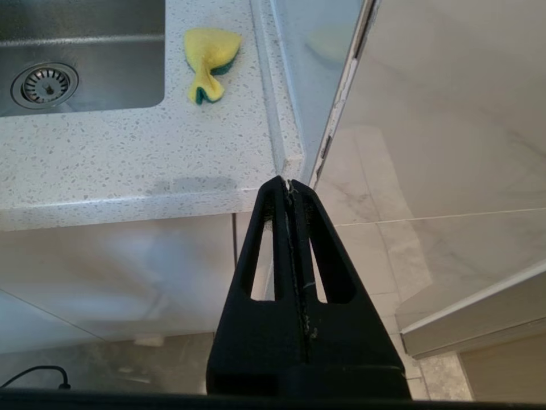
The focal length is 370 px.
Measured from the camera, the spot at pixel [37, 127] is 30.6cm away.
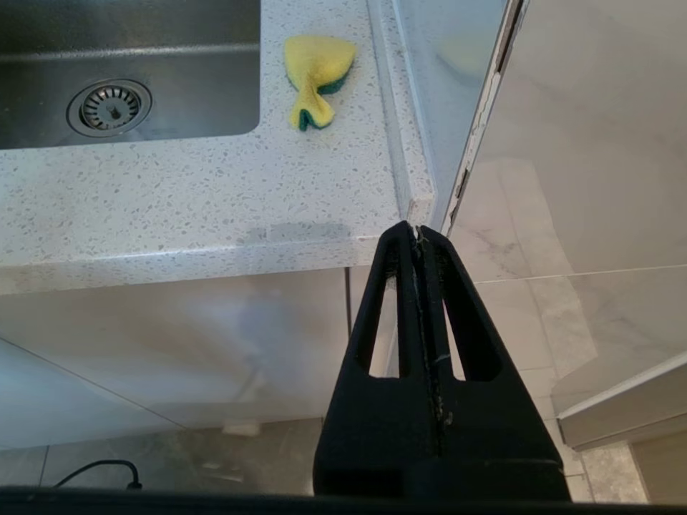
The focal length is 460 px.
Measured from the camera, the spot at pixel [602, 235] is 31.4cm away.
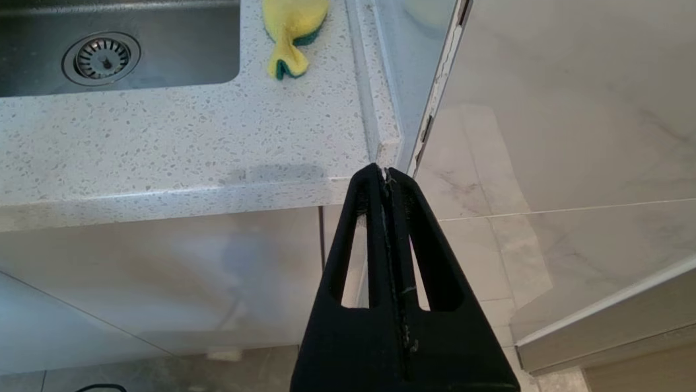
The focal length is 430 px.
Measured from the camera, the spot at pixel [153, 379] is 106.6cm away.
